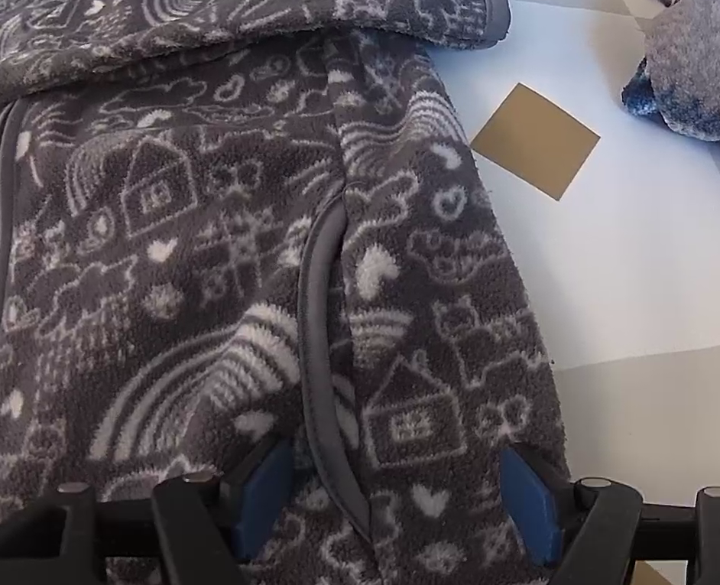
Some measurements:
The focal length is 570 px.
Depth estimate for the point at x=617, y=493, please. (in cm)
8.6 cm

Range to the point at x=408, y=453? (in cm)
16.4 cm

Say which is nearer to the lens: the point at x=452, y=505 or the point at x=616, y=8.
the point at x=452, y=505

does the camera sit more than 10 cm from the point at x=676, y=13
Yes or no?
yes

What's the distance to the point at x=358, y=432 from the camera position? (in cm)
16.4 cm

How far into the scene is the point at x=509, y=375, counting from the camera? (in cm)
16.5 cm

